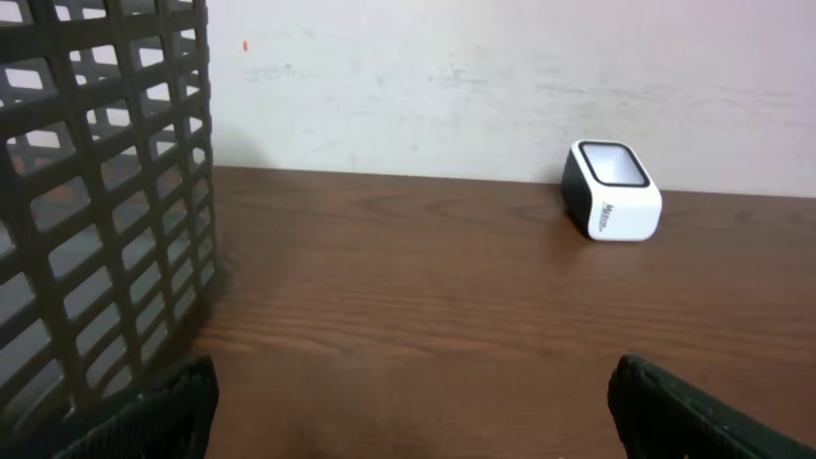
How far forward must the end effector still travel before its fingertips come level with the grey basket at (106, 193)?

Around 9.7 cm to go.

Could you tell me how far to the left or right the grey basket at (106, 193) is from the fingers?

Estimate: 13.2 cm left.

